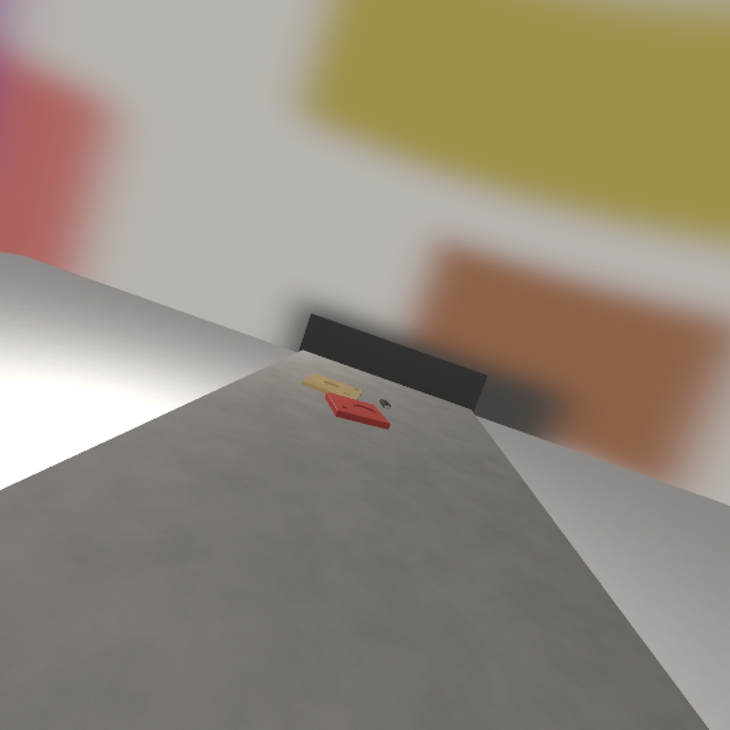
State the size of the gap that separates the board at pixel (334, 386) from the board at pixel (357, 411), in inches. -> 0.4 in
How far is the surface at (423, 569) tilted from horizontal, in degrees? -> 0°
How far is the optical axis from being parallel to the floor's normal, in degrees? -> 82°
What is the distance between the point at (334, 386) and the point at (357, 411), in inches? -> 7.4 in
